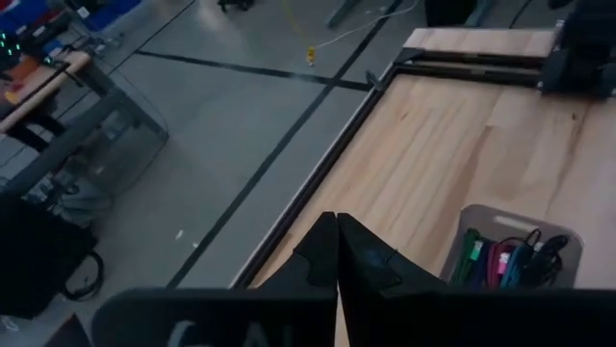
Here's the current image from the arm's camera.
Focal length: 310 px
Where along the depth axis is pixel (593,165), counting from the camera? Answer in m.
Maybe 0.499 metres.

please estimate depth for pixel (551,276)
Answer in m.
0.408 metres, roughly.

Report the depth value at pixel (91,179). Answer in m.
Pixel (91,179) sits about 2.893 metres away.

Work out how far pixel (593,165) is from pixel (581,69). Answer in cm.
Just about 18.2 centimetres.

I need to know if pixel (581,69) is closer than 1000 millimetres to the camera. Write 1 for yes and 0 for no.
1

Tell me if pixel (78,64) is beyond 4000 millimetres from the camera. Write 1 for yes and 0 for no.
0

